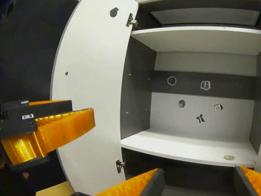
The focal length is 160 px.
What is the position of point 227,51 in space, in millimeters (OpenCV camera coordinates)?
(399, -243, 529)

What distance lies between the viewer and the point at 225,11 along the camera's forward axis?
17.54 inches

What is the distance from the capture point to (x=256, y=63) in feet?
1.542

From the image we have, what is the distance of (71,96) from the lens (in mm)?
379

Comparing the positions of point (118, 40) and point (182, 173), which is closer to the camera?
point (118, 40)

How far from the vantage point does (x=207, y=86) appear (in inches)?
23.96

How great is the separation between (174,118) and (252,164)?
0.445 metres

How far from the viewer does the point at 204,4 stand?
437 mm

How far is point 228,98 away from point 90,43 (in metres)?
0.596

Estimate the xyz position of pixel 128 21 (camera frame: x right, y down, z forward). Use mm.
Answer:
(-37, -318, 508)

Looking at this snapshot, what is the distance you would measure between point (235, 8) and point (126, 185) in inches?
26.68

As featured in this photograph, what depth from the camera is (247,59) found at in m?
0.498

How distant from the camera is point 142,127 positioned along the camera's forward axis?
2.343 ft

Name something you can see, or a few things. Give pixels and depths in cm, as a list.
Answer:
- shoe cabinet [200,41]: 50.3 cm

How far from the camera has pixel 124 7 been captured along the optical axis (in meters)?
0.466

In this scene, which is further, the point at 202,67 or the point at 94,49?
the point at 202,67

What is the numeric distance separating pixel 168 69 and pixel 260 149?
22.59 inches

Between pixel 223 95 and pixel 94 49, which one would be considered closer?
pixel 94 49
